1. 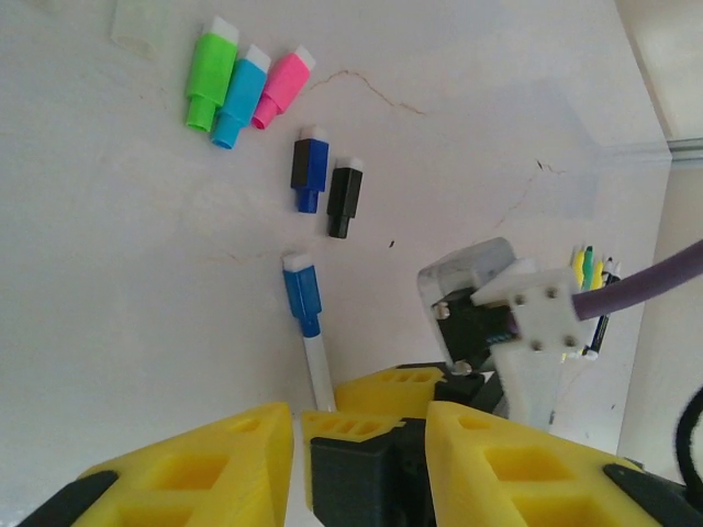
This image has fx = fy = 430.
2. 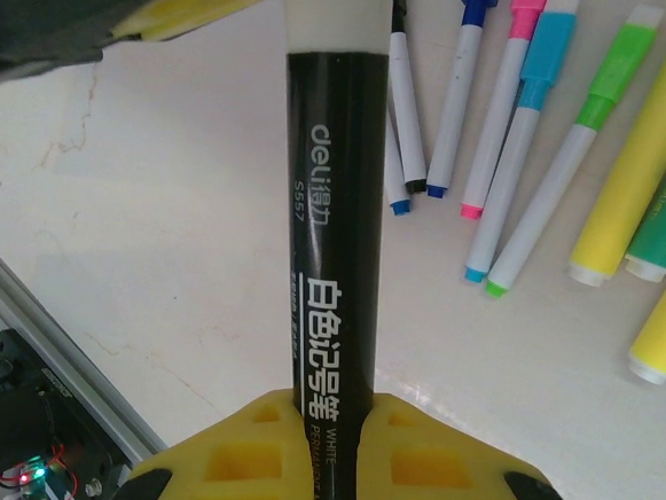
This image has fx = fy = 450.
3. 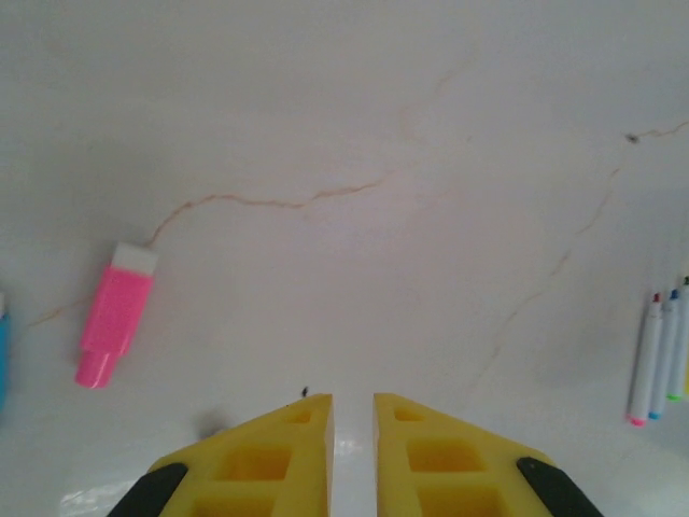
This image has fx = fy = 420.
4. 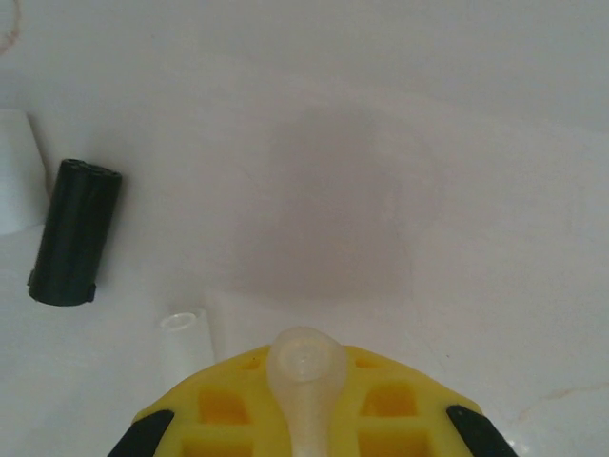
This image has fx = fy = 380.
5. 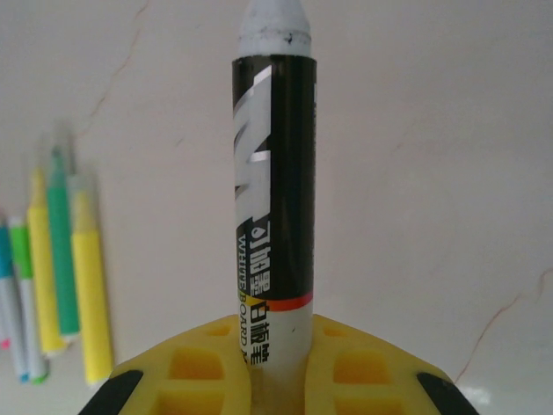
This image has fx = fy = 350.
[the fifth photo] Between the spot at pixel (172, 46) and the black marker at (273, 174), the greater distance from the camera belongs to the spot at pixel (172, 46).
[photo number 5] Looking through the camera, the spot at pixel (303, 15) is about sixty-one millimetres away.
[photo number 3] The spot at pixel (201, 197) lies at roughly one hundred thirty-three millimetres from the camera.
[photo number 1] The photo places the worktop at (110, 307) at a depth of one hundred fifty-five millimetres.
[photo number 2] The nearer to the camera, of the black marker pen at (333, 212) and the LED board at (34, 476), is the black marker pen.
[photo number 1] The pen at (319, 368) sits two hundred twenty-two millimetres from the camera.
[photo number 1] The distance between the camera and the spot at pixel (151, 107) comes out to one hundred fifty-seven millimetres.
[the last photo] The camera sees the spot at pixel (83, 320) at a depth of two hundred eleven millimetres.
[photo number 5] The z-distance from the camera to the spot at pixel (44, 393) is two hundred thirty-six millimetres.
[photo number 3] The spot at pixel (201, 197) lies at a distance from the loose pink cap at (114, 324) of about forty-five millimetres.
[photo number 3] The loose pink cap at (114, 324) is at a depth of one hundred eighteen millimetres.
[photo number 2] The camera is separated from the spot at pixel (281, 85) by two hundred forty-eight millimetres.
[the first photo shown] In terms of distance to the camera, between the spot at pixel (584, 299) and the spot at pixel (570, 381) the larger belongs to the spot at pixel (570, 381).
